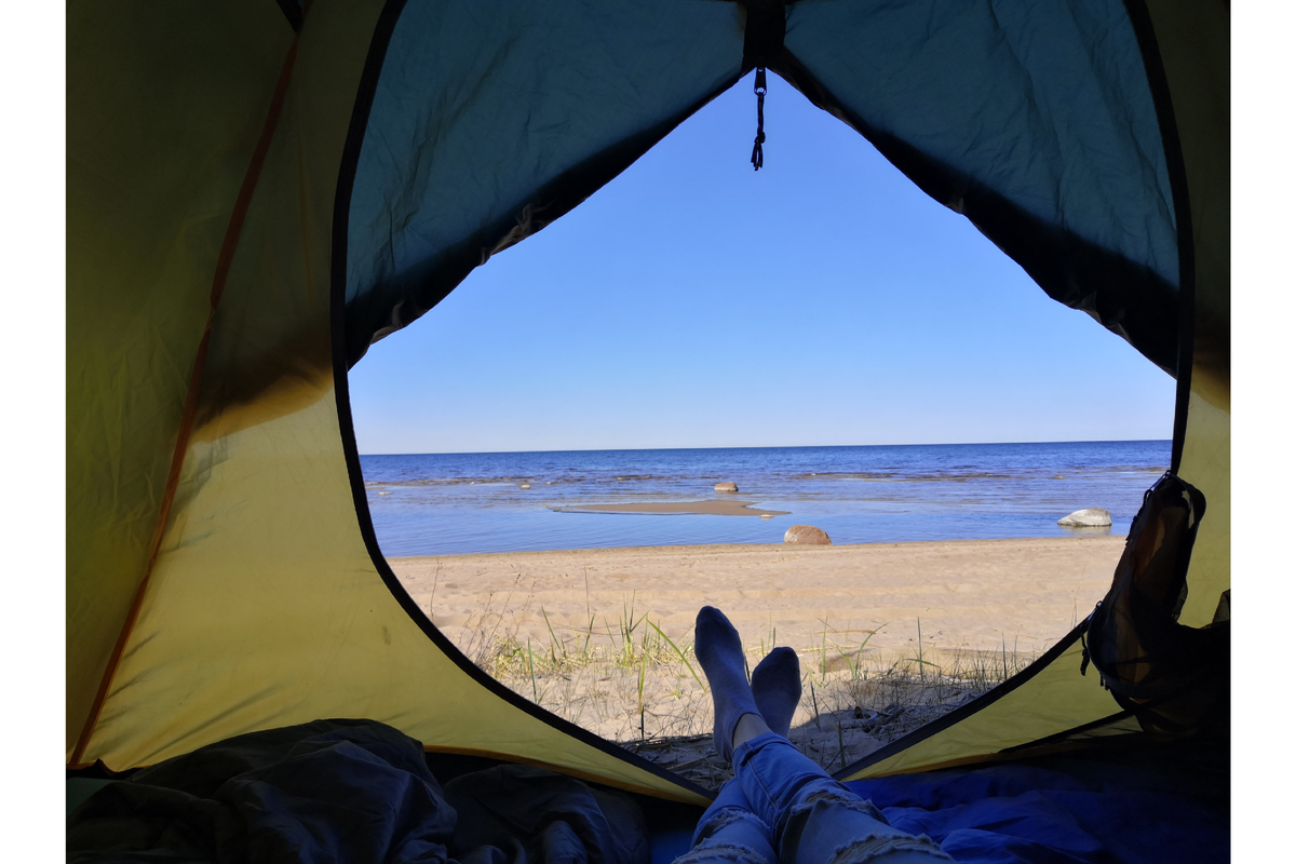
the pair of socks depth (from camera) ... 110.8 cm
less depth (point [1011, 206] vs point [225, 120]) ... point [225, 120]
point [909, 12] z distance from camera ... 104.5 cm
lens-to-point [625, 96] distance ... 108.4 cm
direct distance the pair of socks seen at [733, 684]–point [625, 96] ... 86.7 cm
